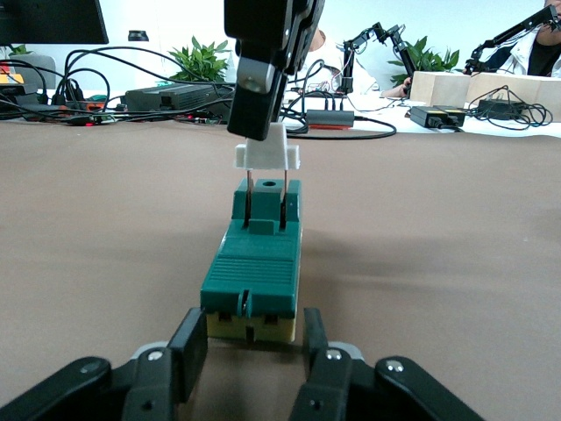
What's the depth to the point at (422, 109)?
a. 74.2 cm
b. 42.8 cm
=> a.
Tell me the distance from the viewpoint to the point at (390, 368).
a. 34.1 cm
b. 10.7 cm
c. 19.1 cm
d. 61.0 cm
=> b.
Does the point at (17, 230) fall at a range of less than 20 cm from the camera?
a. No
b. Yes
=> a.
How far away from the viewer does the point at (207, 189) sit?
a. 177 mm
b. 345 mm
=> b.
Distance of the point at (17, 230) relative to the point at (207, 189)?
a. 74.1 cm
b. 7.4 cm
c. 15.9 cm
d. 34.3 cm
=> c.
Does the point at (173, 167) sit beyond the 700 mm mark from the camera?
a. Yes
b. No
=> b.
